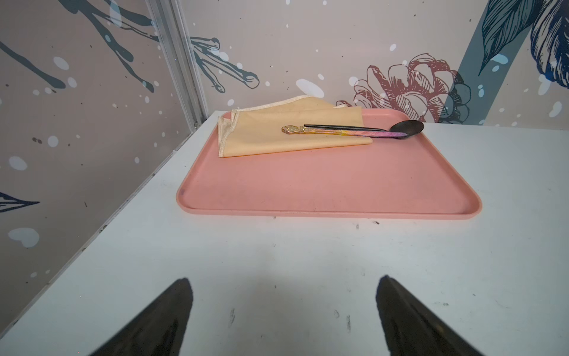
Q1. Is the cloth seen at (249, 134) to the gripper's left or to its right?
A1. left

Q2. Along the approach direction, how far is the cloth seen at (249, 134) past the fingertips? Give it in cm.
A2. 29.2 cm

